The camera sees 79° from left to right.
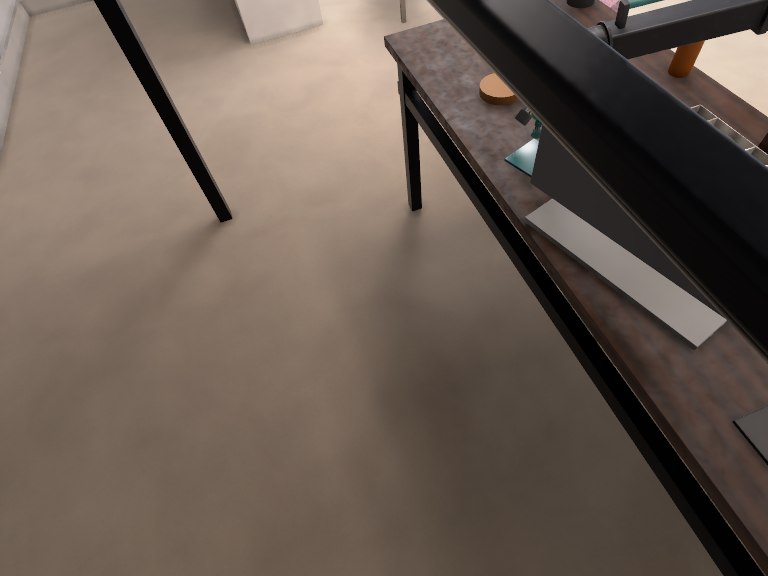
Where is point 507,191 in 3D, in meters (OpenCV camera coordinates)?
(0.296, -0.231, 1.115)

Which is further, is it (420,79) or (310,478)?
(310,478)

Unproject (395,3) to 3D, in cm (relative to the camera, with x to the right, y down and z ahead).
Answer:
(8.2, -202.7, 331.9)

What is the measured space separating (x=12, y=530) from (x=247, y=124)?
2.127m

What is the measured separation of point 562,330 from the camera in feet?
3.635

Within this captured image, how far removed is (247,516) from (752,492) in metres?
1.334

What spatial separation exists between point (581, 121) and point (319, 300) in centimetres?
168.8

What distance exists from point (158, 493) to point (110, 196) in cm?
161.4

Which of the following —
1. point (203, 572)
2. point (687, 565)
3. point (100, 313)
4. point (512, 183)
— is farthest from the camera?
point (100, 313)

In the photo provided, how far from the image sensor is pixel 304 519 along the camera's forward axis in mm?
1467

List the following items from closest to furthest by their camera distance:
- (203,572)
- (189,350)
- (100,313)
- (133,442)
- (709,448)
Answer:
(709,448) < (203,572) < (133,442) < (189,350) < (100,313)

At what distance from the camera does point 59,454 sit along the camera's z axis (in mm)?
1669

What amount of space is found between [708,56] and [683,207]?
3.141 metres

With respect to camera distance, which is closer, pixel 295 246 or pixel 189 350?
pixel 189 350

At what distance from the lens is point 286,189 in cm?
233.6

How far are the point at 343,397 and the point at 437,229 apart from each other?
86.4cm

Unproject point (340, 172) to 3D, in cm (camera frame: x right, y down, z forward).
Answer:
(-22.1, -58.7, 236.7)

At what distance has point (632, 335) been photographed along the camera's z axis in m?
0.875

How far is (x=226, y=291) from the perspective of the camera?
2.010m

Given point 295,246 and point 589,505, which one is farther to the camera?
point 295,246

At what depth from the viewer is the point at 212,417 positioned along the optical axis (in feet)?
5.546

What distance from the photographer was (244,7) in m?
3.001

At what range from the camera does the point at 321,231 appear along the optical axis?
215.2 centimetres
